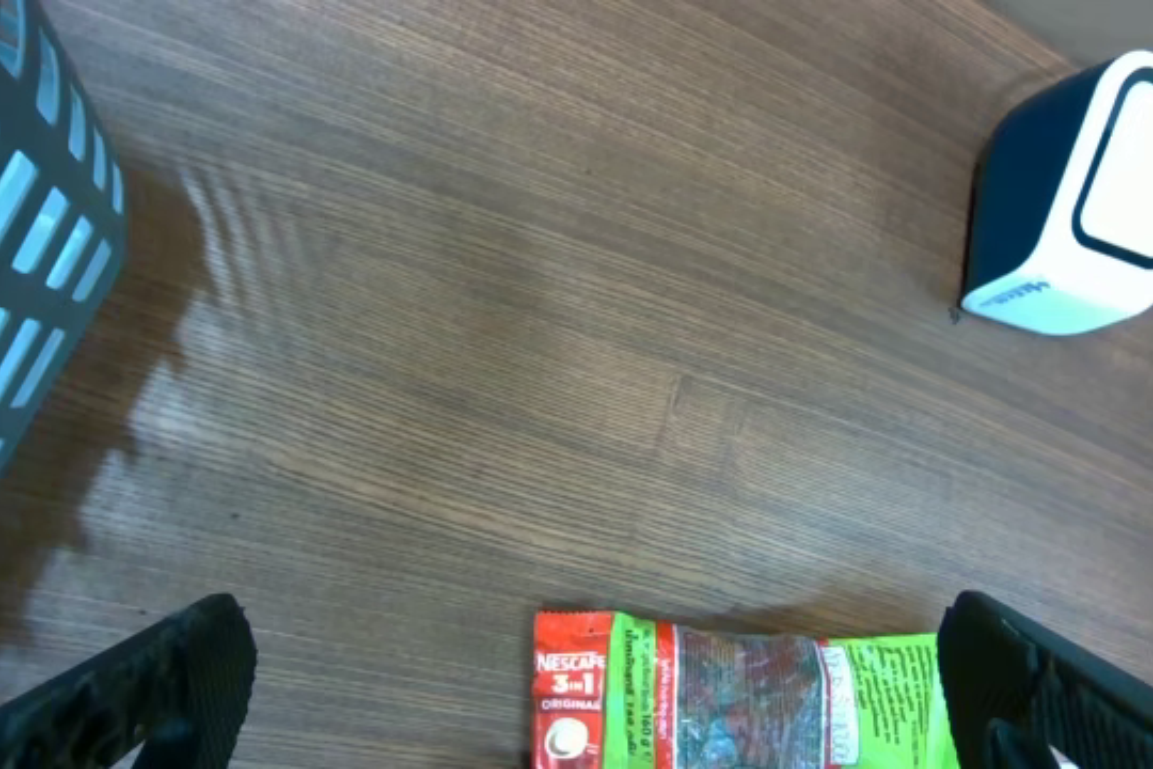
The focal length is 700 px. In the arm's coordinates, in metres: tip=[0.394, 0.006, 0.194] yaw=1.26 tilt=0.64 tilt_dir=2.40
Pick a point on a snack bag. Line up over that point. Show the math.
Snack bag: at (662, 695)
Where the gripper would land: (448, 520)
Offset right in the picture: about 0.095 m
Offset up in the picture: about -0.078 m
Picture right, in the arm's axes = (cos(yaw), sin(yaw)) = (cos(1.26), sin(1.26)) = (0.306, 0.952)
Picture up, in the arm's axes = (-sin(yaw), cos(yaw)) = (-0.952, 0.306)
Move = offset right * picture right + offset up * picture up = 0.095 * (0.306, 0.952) + (-0.078) * (-0.952, 0.306) = (0.103, 0.067) m
Target = tip + move = (0.394, 0.006) + (0.103, 0.067) = (0.497, 0.073) m
Distance to move = sqrt(0.103^2 + 0.067^2) = 0.123 m
Lined up to begin with (within 0.02 m)? 0.123 >= 0.02, so no
